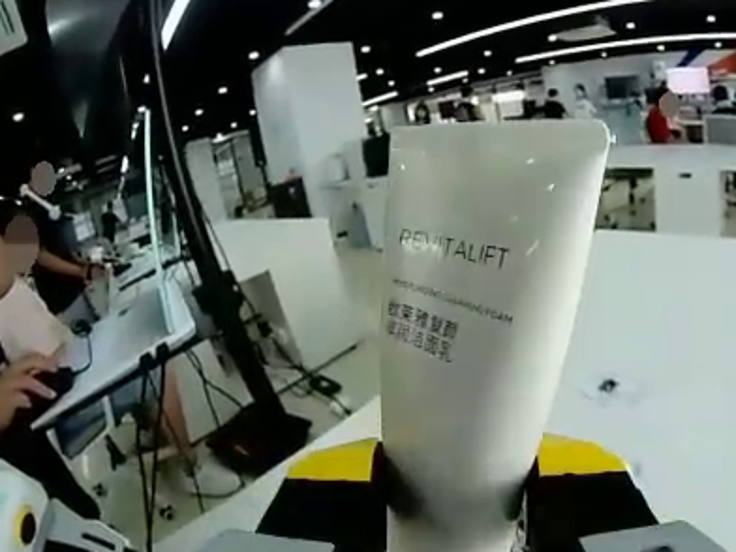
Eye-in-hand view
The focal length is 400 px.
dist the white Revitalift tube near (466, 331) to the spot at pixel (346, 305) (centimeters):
213.7
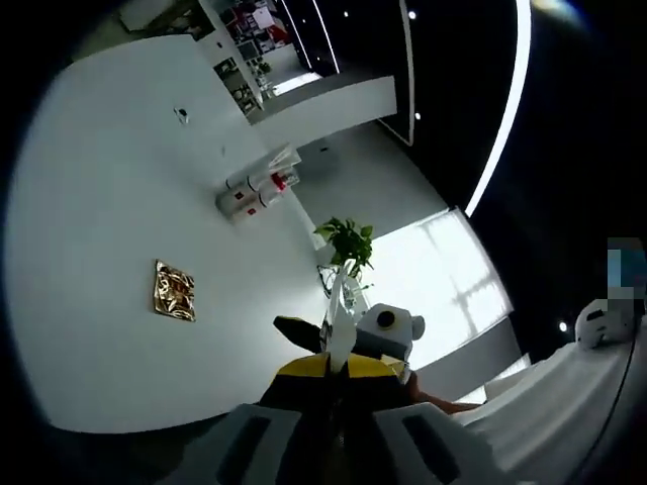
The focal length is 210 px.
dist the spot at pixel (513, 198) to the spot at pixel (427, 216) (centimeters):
127.4
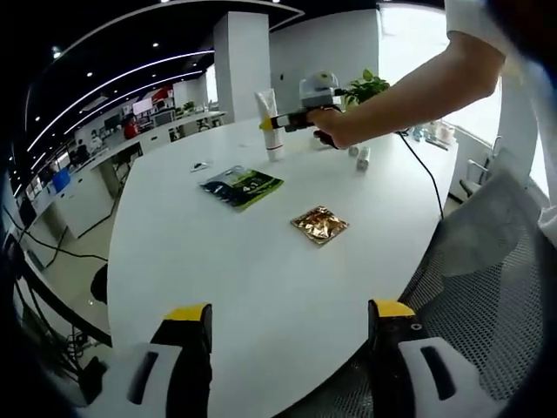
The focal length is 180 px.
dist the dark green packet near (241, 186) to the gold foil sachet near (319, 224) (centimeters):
17.5
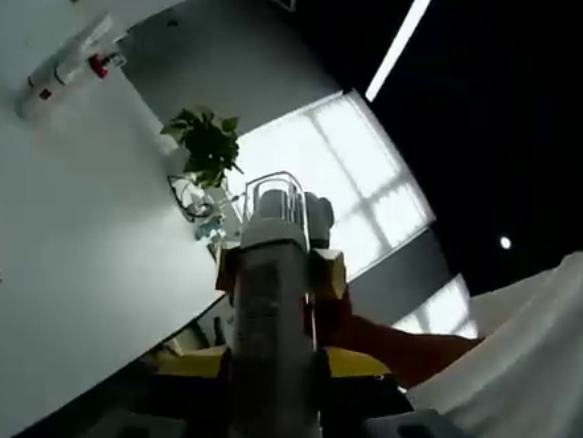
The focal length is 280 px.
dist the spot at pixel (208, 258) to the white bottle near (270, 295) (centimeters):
99.6
